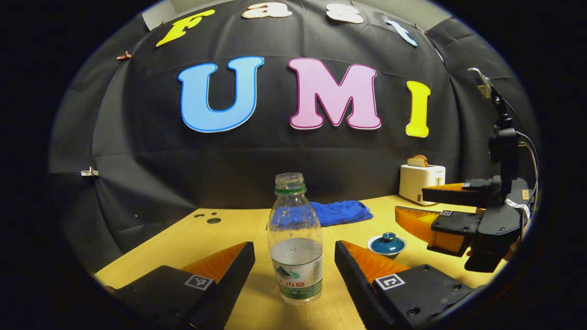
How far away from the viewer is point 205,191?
550 mm

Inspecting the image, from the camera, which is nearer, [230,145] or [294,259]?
[294,259]

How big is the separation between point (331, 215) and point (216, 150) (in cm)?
44.1

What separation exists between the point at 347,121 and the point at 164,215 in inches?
33.81

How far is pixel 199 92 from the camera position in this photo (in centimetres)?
45.7

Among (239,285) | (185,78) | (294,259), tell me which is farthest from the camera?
(185,78)

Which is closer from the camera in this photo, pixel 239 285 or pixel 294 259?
pixel 239 285

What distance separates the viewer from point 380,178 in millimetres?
609

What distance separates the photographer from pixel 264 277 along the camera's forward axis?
23.1 cm

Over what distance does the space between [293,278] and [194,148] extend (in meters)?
0.541

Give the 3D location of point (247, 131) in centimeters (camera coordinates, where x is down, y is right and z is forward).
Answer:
(-12.5, -14.7, 51.3)

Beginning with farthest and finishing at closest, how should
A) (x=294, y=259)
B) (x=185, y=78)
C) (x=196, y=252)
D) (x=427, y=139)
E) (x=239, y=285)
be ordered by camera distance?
(x=427, y=139)
(x=185, y=78)
(x=196, y=252)
(x=294, y=259)
(x=239, y=285)

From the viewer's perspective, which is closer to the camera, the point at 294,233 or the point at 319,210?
the point at 294,233

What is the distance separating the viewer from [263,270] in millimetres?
253

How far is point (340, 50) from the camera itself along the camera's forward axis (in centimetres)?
48.5

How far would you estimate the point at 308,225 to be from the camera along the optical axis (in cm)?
15.0

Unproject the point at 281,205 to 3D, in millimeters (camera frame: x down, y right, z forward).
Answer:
(44, -12, 157)

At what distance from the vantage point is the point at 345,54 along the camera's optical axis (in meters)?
0.489

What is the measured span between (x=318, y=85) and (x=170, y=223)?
0.849 metres

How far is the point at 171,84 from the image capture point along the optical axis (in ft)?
1.439

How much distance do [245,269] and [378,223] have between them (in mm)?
423

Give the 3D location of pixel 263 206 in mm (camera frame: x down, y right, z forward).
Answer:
(175, -113, 597)

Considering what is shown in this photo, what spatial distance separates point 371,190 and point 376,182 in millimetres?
42
